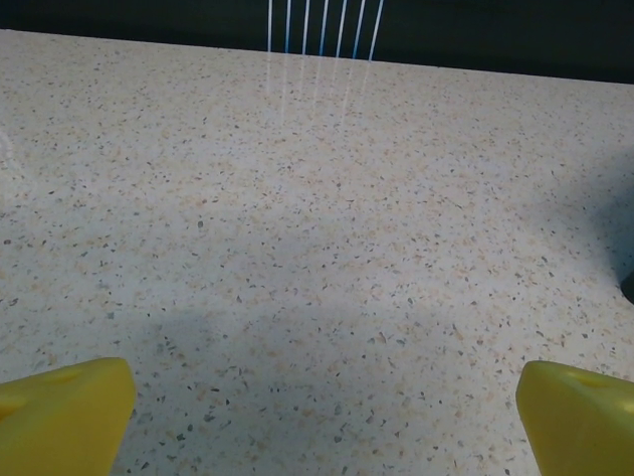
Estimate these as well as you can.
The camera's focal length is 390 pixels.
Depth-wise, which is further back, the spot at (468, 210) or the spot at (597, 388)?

the spot at (468, 210)

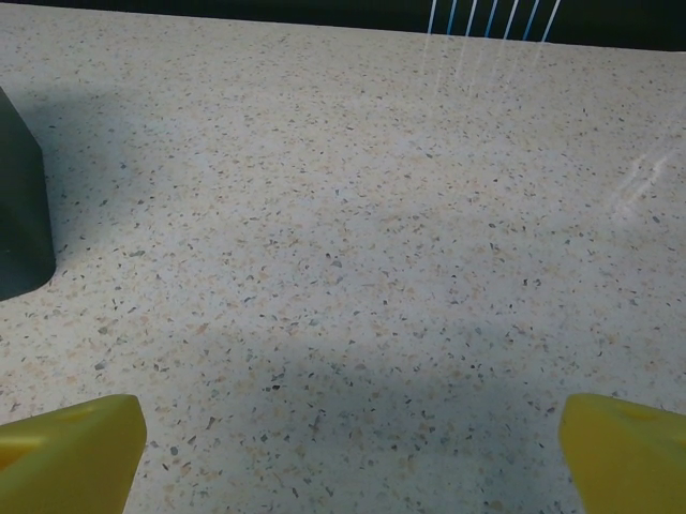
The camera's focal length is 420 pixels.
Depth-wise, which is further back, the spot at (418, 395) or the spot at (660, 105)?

the spot at (660, 105)

